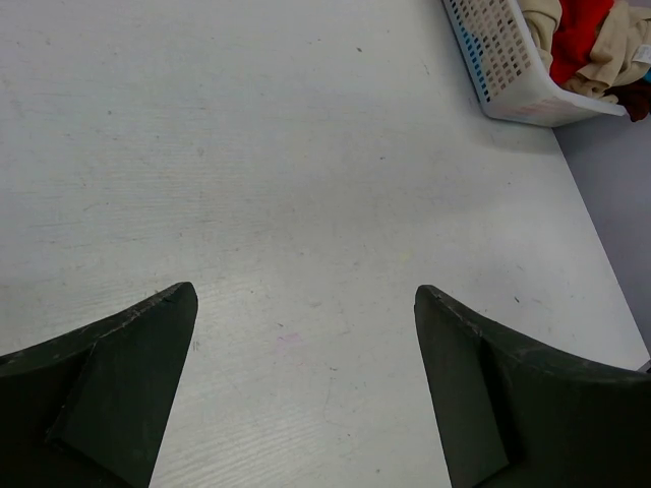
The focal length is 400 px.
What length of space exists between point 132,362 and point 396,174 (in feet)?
1.216

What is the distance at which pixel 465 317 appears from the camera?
4.15 inches

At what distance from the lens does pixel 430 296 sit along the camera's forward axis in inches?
5.08

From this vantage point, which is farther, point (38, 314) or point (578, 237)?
point (578, 237)

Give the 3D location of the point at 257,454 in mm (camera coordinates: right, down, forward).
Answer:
(-41, 142, 272)

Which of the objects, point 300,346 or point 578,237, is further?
point 578,237

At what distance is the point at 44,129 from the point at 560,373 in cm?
31.5

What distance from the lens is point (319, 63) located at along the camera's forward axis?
421 mm

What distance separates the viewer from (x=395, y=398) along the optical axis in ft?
1.126

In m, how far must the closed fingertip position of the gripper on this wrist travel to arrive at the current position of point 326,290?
0.192

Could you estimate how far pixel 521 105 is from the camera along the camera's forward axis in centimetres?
51.2

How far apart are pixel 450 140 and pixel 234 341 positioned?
371mm

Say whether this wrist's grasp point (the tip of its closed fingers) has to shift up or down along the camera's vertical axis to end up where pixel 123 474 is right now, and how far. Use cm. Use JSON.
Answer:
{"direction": "down", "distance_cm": 3.9}

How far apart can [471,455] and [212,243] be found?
24.3cm

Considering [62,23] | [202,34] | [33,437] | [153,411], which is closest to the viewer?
[33,437]

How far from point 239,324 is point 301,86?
0.801 ft

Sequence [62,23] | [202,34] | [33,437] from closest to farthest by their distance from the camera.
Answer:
[33,437] < [62,23] < [202,34]

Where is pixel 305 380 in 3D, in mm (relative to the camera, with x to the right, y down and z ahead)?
(-9, 102, 306)

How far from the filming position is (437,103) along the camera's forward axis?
511 millimetres

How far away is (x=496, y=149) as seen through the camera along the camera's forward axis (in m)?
0.550

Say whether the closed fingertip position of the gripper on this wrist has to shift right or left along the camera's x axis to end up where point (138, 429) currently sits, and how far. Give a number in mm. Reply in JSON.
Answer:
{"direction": "left", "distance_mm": 42}

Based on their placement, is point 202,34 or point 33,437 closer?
point 33,437

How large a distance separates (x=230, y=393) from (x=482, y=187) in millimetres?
397

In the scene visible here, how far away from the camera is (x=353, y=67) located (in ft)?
1.465

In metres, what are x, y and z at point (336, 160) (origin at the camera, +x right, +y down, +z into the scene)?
(0.018, -0.086, 0.391)

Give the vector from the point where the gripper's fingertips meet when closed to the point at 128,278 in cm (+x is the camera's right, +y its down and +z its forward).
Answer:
(-12.0, 0.3, 11.4)

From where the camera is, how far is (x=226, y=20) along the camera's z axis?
37.3 cm
